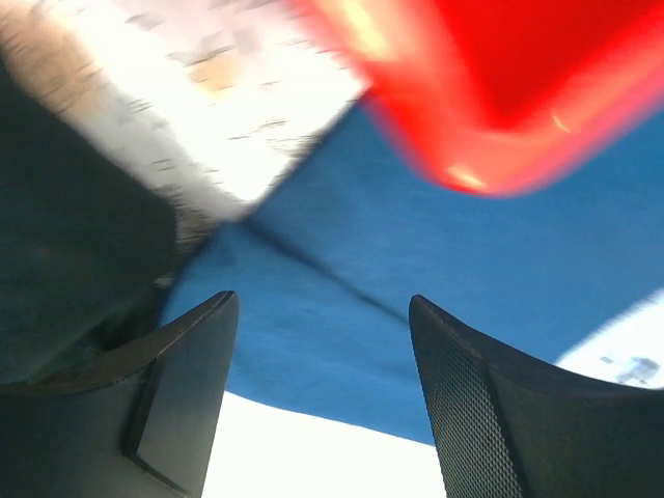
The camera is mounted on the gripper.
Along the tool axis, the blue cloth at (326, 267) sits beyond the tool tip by 3.3 cm.
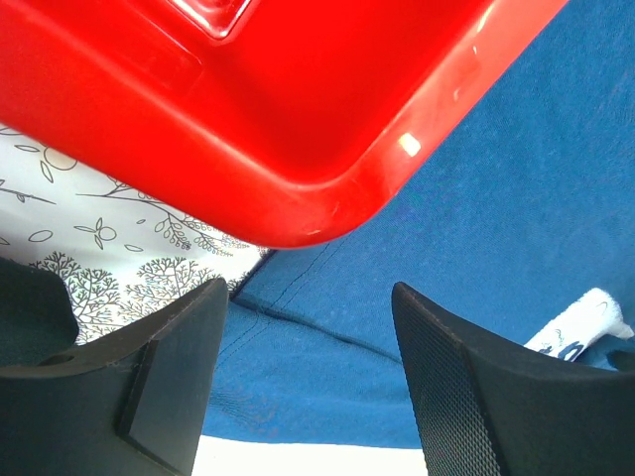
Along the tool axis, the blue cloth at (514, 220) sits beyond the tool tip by 7.0 cm.
